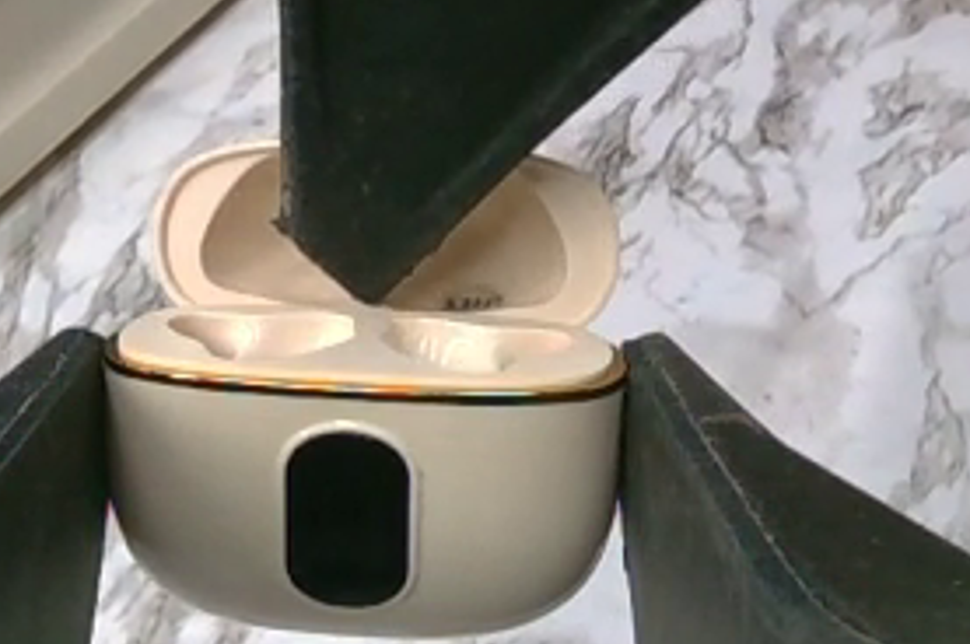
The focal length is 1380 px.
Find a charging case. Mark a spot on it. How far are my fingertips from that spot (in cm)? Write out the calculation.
Where the fingertips would meet: at (370, 371), depth ≈ 14.9 cm
Charging case: at (369, 537), depth ≈ 13.1 cm
Forward = object depth − fingertip depth = 13.1 − 14.9 = -1.8 cm
Right of the fingertips ≈ 0.1 cm
Down from the fingertips ≈ 1.4 cm
Straight-line distance = √(forward² + right² + down²) = √((-1.8)² + 0.1² + 1.4²) = 2.3 cm
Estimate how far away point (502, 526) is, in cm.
13.1
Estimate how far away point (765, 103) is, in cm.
44.6
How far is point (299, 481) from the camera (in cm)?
13.1
